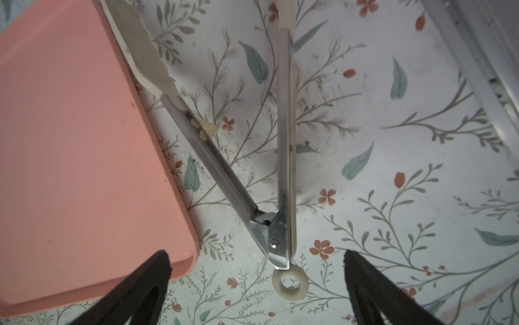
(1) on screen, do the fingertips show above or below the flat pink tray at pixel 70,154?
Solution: below
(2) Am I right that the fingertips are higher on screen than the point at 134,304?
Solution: yes
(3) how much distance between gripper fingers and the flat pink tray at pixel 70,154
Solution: 23.2 cm
